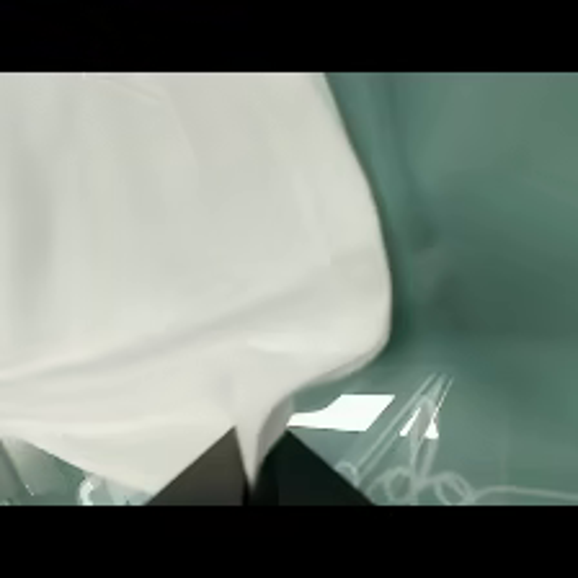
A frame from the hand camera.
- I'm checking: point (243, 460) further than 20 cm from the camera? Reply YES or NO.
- NO
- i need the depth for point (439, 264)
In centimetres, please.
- 14.7 cm
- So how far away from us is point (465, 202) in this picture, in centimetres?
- 13.4 cm
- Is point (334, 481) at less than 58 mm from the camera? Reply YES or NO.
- NO
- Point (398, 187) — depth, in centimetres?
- 14.3 cm
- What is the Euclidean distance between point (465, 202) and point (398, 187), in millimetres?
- 17 mm
